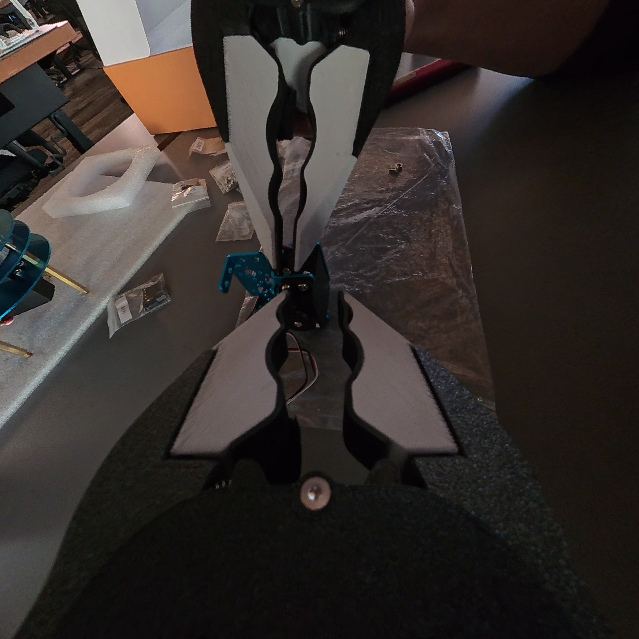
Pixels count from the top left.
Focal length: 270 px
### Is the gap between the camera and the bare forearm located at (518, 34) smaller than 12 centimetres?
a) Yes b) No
b

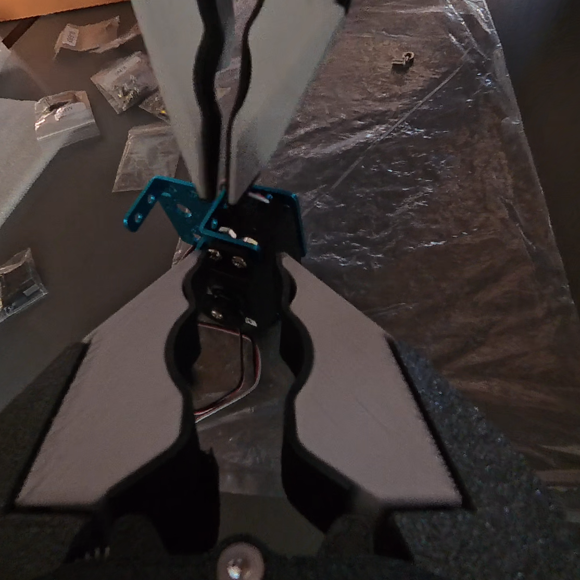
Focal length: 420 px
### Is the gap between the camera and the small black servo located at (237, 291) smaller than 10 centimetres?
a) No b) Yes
a

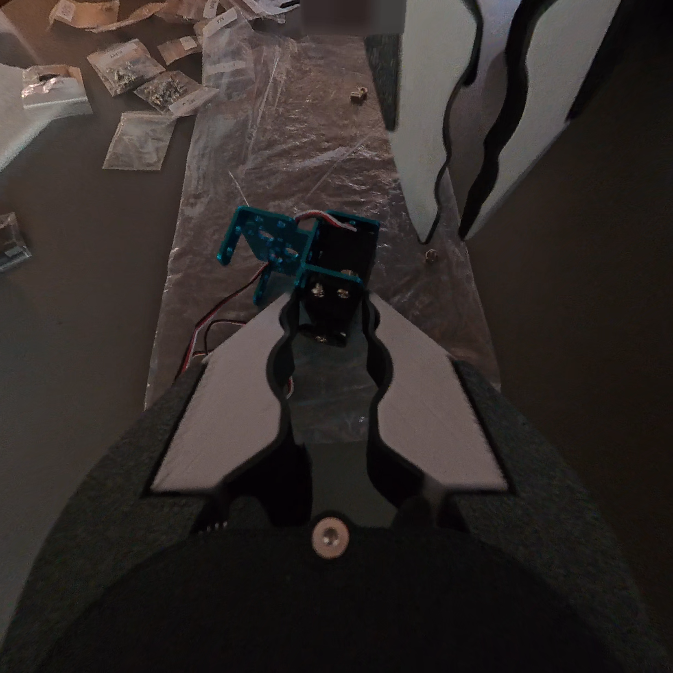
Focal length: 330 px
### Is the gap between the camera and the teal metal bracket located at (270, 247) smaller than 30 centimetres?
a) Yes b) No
a

